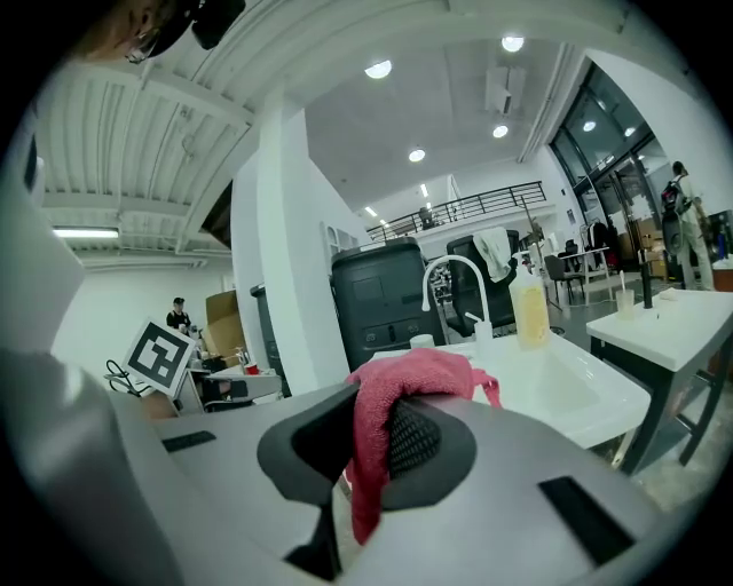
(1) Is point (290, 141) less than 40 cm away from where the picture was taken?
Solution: no
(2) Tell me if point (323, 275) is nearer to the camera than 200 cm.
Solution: yes
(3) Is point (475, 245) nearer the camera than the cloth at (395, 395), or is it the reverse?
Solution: Going with the cloth at (395, 395).
